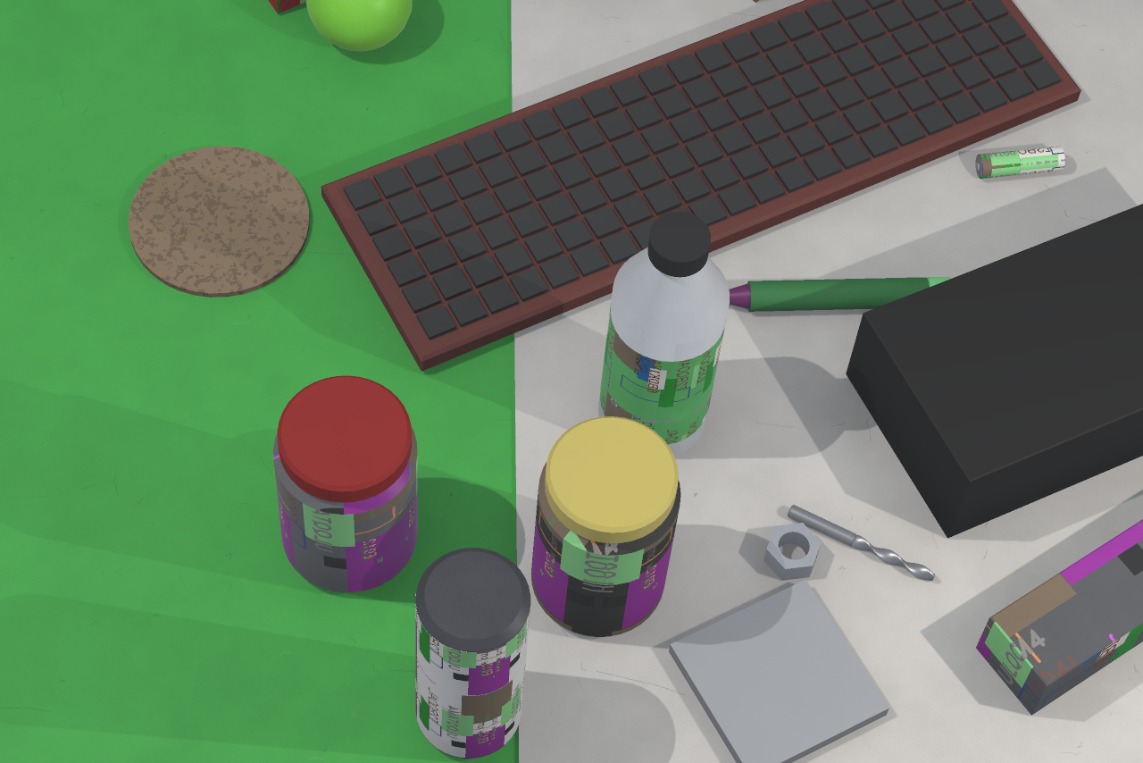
> Estimate the distance between the camera and point (871, 15). In m, please. Round it.
1.5
> Tell me which of the battery near (1020, 162) and the jar near (346, 483) sits nearer to the lens.
jar
> Tell me how far into the scene point (558, 253) sits, measured from the camera. In m, please. Round it.
1.4
